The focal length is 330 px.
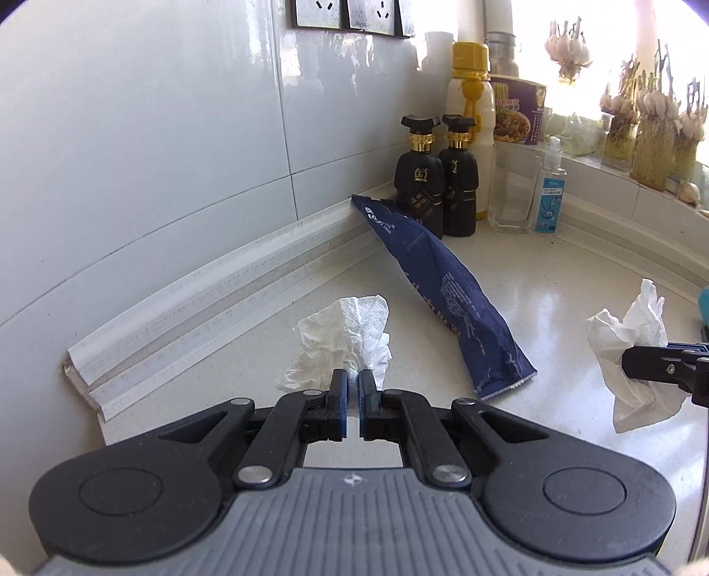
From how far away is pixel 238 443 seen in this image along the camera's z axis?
0.074m

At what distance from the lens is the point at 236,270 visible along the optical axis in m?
0.263

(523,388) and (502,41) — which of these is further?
(502,41)

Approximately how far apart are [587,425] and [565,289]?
167 millimetres

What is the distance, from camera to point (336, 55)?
0.803 feet

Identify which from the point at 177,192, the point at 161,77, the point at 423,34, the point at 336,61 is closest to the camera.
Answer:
the point at 161,77

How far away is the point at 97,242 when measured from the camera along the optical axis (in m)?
0.172

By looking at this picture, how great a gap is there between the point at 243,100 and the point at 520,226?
36.0 cm

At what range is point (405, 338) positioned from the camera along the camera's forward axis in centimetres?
25.9

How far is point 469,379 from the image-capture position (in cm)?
21.9

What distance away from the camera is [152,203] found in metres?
0.194

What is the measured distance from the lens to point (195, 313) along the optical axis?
0.802ft

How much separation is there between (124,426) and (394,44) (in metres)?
0.461

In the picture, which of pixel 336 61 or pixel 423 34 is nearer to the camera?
pixel 336 61

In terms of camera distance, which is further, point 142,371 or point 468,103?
point 468,103

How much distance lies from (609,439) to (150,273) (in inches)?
14.36

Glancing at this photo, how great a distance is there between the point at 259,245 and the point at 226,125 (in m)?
0.112

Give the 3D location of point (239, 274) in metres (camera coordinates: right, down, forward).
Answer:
(-0.098, -0.018, 0.267)

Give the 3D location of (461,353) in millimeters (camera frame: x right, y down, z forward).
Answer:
(85, 45, 240)

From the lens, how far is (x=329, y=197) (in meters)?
0.322

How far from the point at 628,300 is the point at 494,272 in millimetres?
175

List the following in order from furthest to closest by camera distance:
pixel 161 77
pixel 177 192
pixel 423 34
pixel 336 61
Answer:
pixel 423 34
pixel 336 61
pixel 177 192
pixel 161 77

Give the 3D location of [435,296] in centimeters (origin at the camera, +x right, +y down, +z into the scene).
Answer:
(6.7, 0.0, 25.6)
